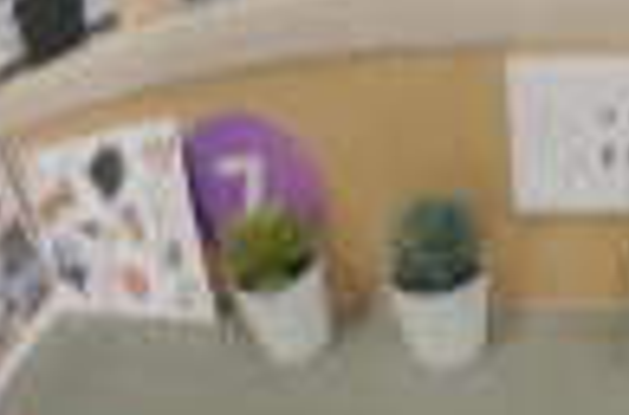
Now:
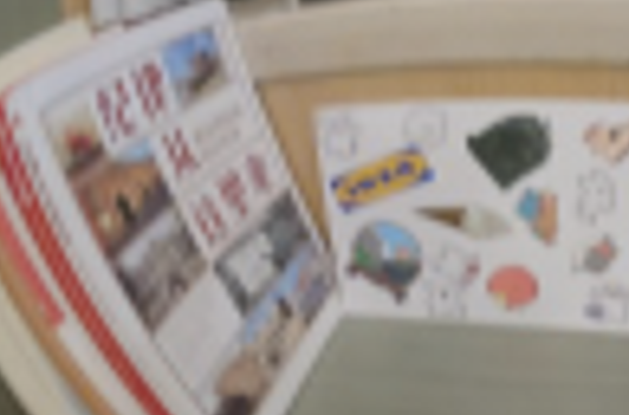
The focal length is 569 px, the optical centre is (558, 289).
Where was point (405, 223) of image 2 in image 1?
[72, 237]
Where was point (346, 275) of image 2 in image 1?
[58, 279]
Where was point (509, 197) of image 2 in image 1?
[113, 211]
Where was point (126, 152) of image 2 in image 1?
out of view
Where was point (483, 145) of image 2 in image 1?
[95, 171]
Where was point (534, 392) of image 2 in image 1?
[128, 370]
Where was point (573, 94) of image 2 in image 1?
[131, 120]
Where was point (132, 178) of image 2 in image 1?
out of view
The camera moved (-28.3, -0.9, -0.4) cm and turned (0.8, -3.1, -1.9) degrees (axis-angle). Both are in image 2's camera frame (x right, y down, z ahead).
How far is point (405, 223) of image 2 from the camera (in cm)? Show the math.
Match in image 1: (72, 237)
Lens distortion: too large to triangulate
Depth: about 36.0 cm
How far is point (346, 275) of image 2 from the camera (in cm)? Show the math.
Match in image 1: (58, 279)
Lens distortion: too large to triangulate
Depth: about 38.3 cm
